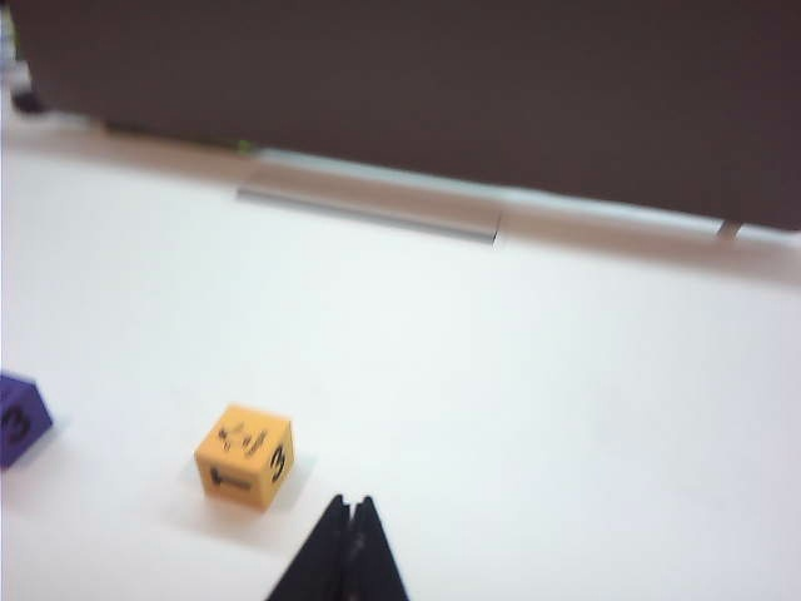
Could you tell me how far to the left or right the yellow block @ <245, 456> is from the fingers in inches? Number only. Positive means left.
+4.2
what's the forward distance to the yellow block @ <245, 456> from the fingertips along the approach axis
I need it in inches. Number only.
8.4
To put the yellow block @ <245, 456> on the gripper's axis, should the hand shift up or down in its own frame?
down
